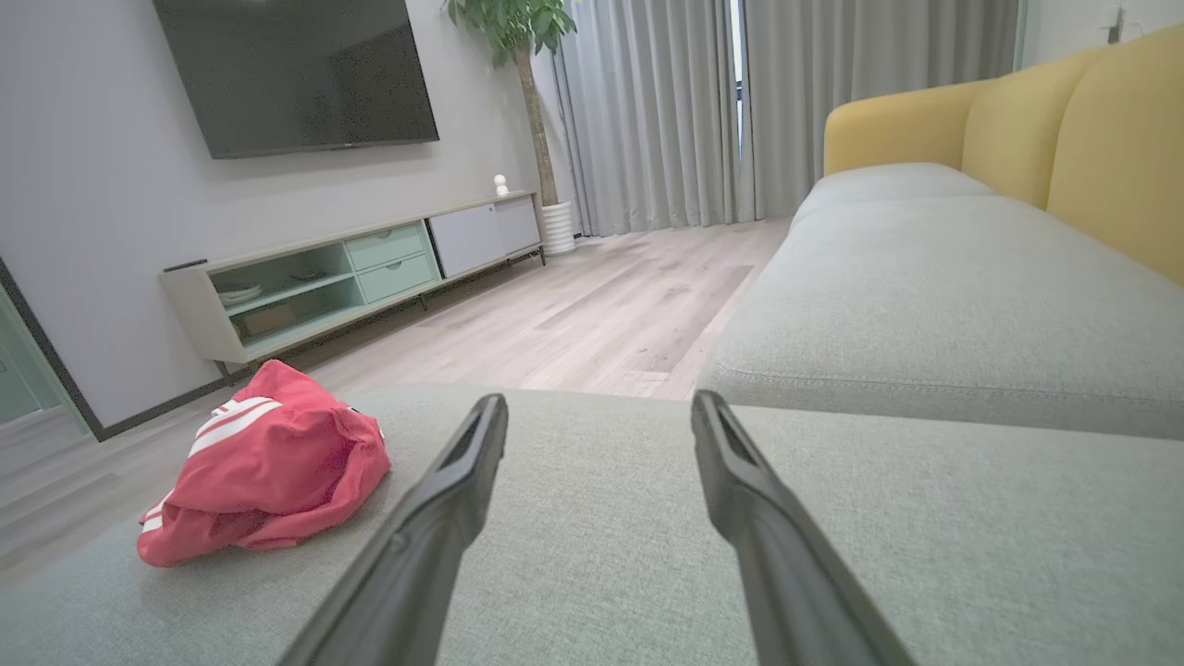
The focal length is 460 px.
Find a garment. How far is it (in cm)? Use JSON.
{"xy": [268, 462], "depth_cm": 29.0}
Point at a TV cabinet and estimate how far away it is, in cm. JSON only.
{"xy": [351, 268], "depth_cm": 194.7}
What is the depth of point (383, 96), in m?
2.245
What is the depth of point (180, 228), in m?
1.664
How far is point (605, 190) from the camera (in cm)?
373.6
